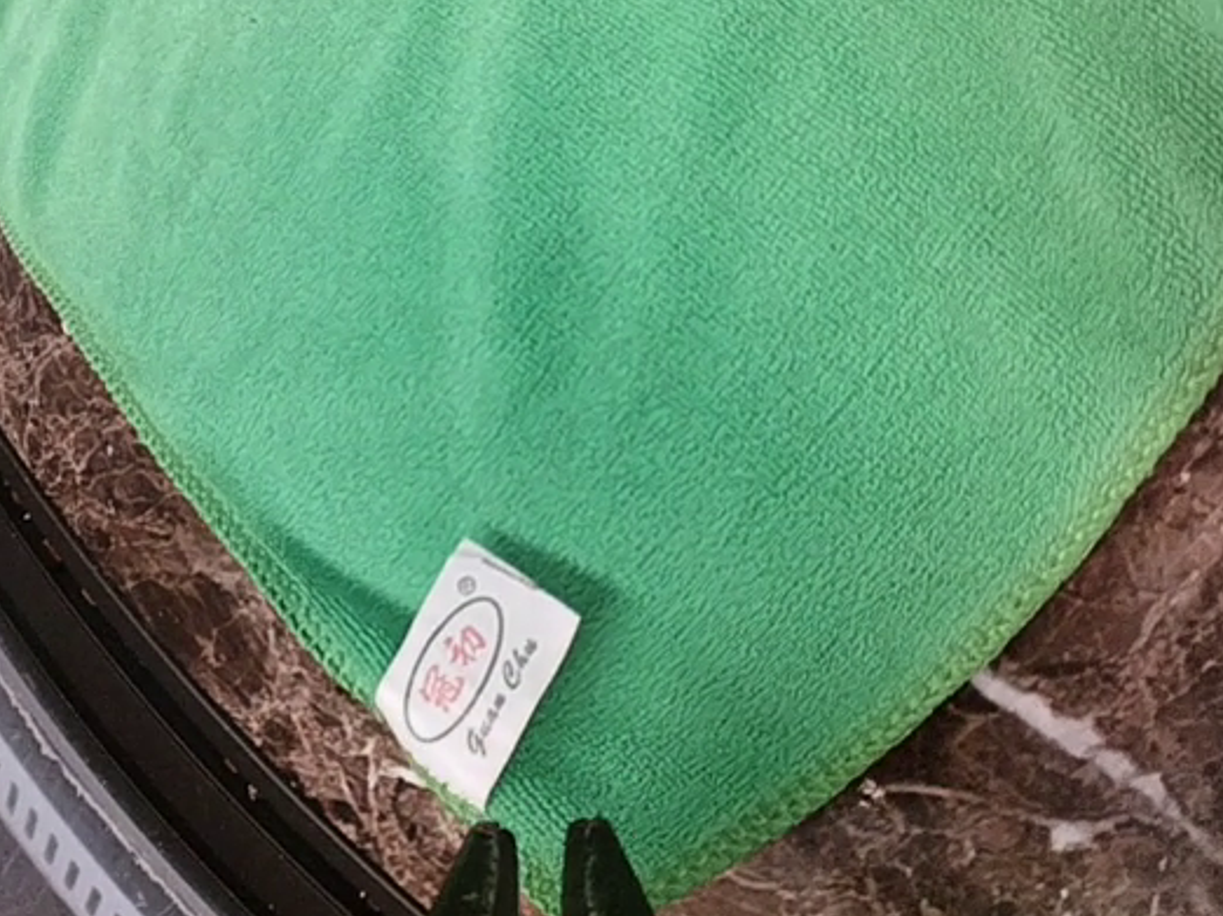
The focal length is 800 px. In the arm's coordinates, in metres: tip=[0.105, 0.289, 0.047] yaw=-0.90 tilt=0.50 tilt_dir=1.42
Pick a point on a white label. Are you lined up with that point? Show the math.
White label: pixel (481, 654)
Spot straight below the gripper: (610, 749)
Offset right in the picture ~ -0.019 m
Offset up in the picture ~ 0.019 m
Picture right, in the arm's axes = (cos(yaw), sin(yaw)) = (cos(-0.90), sin(-0.90)) = (0.622, -0.783)
Picture up, in the arm's axes = (-sin(yaw), cos(yaw)) = (0.783, 0.622)
Move = offset right * picture right + offset up * picture up = -0.019 * (0.622, -0.783) + 0.019 * (0.783, 0.622) = (0.003, 0.027) m
New position = tip + move = (0.105, 0.289) + (0.003, 0.027) = (0.108, 0.316) m
Distance to move = sqrt(0.003**2 + 0.027**2) = 0.027 m
Lined up (within 0.02 m)? 0.027 >= 0.02, so no
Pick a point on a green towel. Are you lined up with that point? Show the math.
Green towel: pixel (762, 258)
Spot straight below the gripper: (610, 749)
Offset right in the picture ~ 0.022 m
Offset up in the picture ~ 0.077 m
Picture right, in the arm's axes = (cos(yaw), sin(yaw)) = (cos(-0.90), sin(-0.90)) = (0.622, -0.783)
Picture up, in the arm's axes = (-sin(yaw), cos(yaw)) = (0.783, 0.622)
Move = offset right * picture right + offset up * picture up = 0.022 * (0.622, -0.783) + 0.077 * (0.783, 0.622) = (0.074, 0.031) m
New position = tip + move = (0.105, 0.289) + (0.074, 0.031) = (0.179, 0.320) m
Distance to move = sqrt(0.074**2 + 0.031**2) = 0.080 m
Lined up (within 0.02 m)? 0.080 >= 0.02, so no
